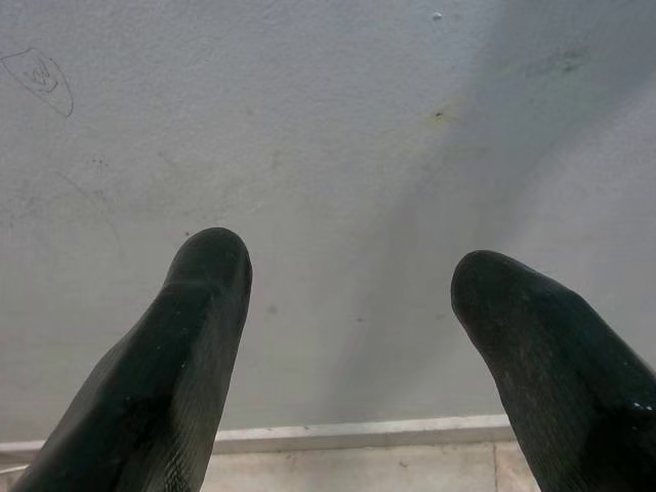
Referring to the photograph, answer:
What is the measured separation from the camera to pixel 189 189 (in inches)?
12.15

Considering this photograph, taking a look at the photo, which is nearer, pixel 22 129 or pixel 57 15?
pixel 57 15

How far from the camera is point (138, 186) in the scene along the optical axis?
30.6cm

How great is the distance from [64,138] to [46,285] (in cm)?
17.2

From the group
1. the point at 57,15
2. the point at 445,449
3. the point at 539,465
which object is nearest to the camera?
the point at 539,465

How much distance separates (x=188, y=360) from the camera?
6.1 centimetres

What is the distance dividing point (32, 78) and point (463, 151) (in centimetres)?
27.8

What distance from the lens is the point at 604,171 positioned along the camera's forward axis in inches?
11.95

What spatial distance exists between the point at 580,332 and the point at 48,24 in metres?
0.28

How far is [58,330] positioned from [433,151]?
1.363ft

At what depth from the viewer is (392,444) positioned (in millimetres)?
716

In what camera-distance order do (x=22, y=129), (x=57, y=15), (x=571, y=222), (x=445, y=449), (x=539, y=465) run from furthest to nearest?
(x=445, y=449) > (x=571, y=222) > (x=22, y=129) > (x=57, y=15) > (x=539, y=465)

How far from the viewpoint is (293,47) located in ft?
0.78

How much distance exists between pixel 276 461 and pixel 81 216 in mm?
569

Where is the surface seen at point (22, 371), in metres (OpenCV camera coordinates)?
(-0.372, 0.151, 0.497)

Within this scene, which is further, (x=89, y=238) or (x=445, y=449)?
(x=445, y=449)

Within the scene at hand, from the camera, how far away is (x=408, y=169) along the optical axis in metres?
0.30

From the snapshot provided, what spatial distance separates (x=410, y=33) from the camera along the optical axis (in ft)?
0.76

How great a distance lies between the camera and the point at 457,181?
1.007 feet

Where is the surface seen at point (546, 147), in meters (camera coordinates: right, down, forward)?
(0.153, -0.070, 0.287)

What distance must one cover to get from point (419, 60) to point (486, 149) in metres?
0.08

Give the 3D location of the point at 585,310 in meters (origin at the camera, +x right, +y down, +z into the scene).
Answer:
(0.044, 0.011, 0.070)

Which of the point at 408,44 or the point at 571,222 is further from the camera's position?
the point at 571,222
